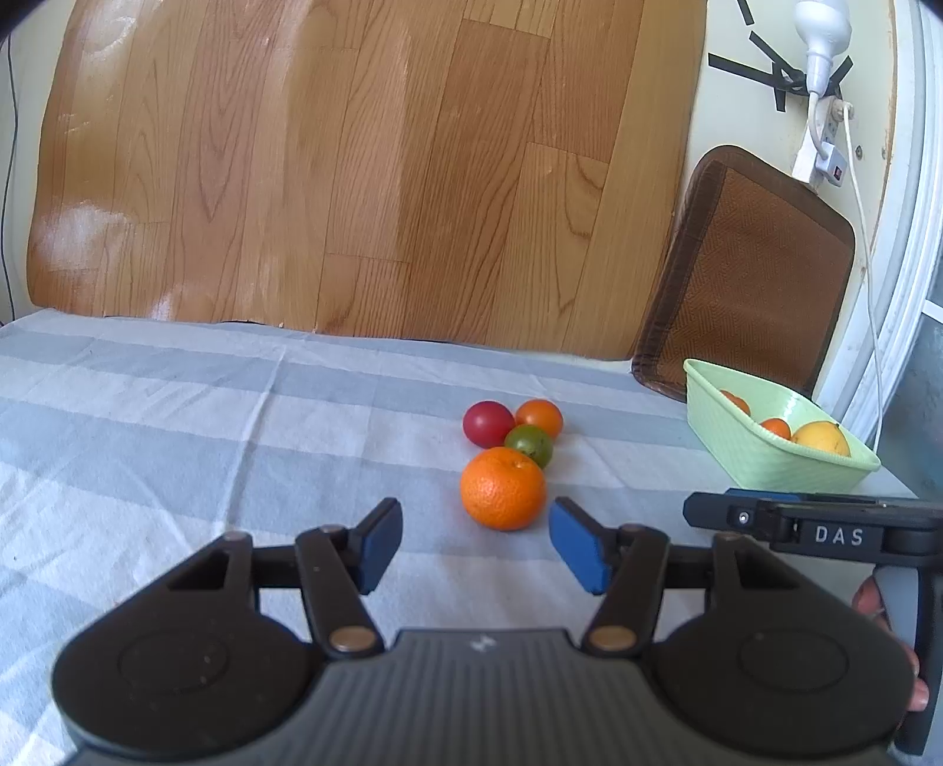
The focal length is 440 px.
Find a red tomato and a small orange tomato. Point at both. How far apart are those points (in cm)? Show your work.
Red tomato: at (489, 421), depth ≈ 25.7 cm
Small orange tomato: at (541, 413), depth ≈ 27.8 cm
Difference in the image plane ≈ 3.4 cm
Depth difference = 27.8 - 25.7 = 2.1 cm
Straight-line distance = √(difference in the image plane² + depth difference²) = √(3.4² + 2.1²) = 4.0 cm
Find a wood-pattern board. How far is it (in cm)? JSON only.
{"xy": [466, 171], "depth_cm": 37.8}
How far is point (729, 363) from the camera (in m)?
0.518
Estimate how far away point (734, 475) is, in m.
0.292
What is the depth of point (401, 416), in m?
0.279
